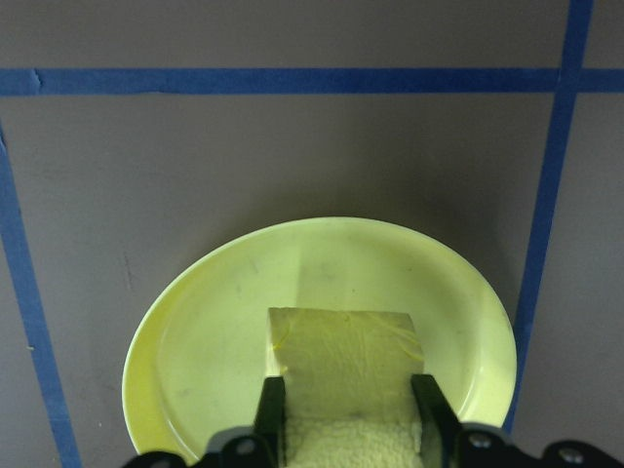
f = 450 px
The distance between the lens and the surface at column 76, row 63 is 18 cm.
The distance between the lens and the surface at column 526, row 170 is 21 cm.
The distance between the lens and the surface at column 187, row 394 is 23 cm.
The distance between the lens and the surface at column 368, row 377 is 15 cm.
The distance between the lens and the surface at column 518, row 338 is 25 cm.
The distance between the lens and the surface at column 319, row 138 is 20 cm.
